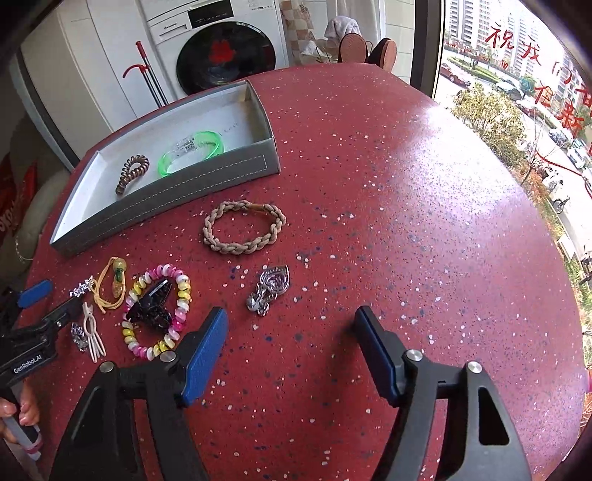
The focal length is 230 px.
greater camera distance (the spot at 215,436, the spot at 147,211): the spot at 147,211
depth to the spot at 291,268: 5.7 inches
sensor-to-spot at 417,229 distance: 5.8 inches
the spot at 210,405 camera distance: 4.2 inches
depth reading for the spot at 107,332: 5.3 inches
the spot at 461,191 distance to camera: 6.2 inches
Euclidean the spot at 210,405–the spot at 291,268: 4.0 inches
